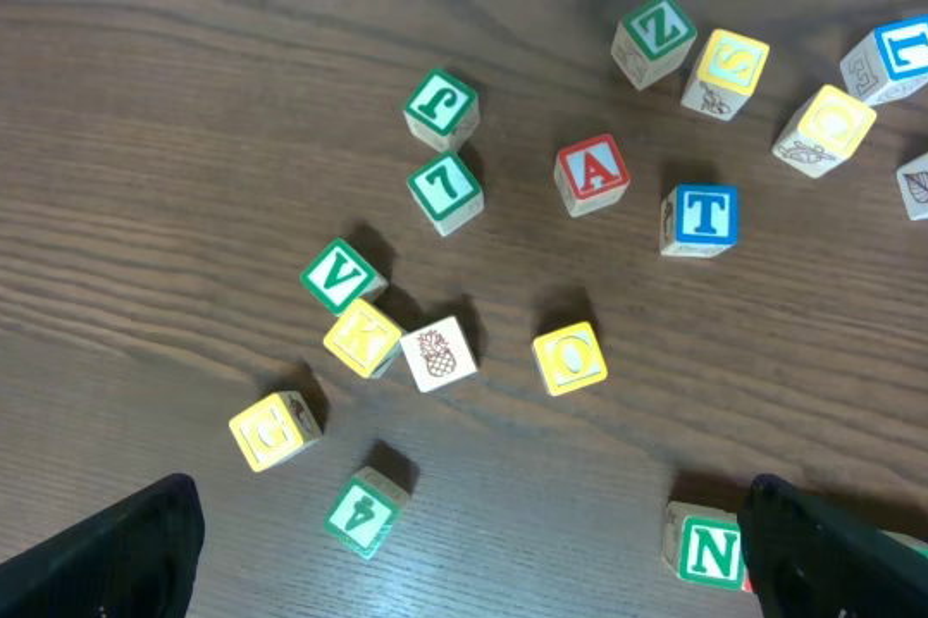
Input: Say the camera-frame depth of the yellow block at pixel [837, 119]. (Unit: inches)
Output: 11.0 inches
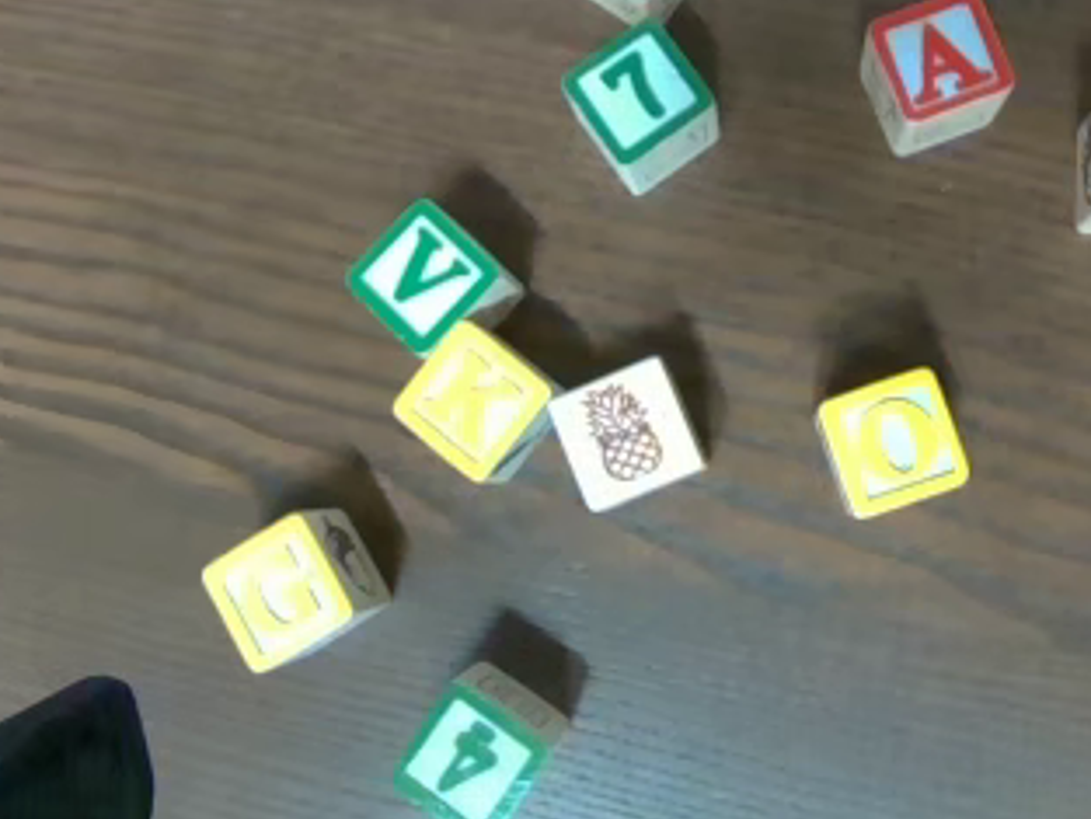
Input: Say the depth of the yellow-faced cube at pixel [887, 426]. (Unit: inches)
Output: 10.8 inches
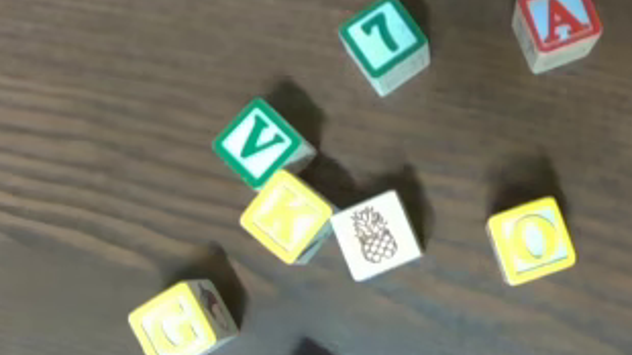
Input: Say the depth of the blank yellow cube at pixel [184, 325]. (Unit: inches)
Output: 11.1 inches
